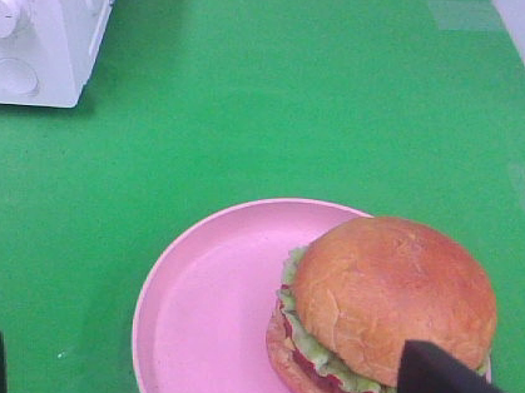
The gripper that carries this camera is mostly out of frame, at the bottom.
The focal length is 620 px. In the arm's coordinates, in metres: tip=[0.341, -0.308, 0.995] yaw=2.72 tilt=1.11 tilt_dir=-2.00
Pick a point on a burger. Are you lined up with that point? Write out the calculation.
Burger: at (381, 282)
Going straight down, the gripper lands: below the image
Offset right in the image: about 0.096 m
Offset up in the image: about 0.133 m
Image right, in the arm's axes = (cos(yaw), sin(yaw)) = (cos(2.72), sin(2.72)) = (-0.912, 0.409)
Image up, in the arm's axes = (-sin(yaw), cos(yaw)) = (-0.409, -0.912)
Move = offset right * image right + offset up * image up = 0.096 * (-0.912, 0.409) + 0.133 * (-0.409, -0.912) = (-0.142, -0.082) m
New position = tip + move = (0.341, -0.308) + (-0.142, -0.082) = (0.199, -0.390) m
Distance to move = sqrt((-0.142)^2 + (-0.082)^2) = 0.164 m
Lined up (within 0.02 m)? 0.164 >= 0.02, so no
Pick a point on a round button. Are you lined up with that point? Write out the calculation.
Round button: at (14, 75)
Going straight down, the gripper lands: below the image
Offset right in the image: about -0.141 m
Offset up in the image: about 0.359 m
Image right, in the arm's axes = (cos(yaw), sin(yaw)) = (cos(2.72), sin(2.72)) = (-0.912, 0.409)
Image up, in the arm's axes = (-sin(yaw), cos(yaw)) = (-0.409, -0.912)
Move = offset right * image right + offset up * image up = -0.141 * (-0.912, 0.409) + 0.359 * (-0.409, -0.912) = (-0.018, -0.385) m
New position = tip + move = (0.341, -0.308) + (-0.018, -0.385) = (0.323, -0.693) m
Distance to move = sqrt((-0.018)^2 + (-0.385)^2) = 0.385 m
Lined up (within 0.02 m)? 0.385 >= 0.02, so no
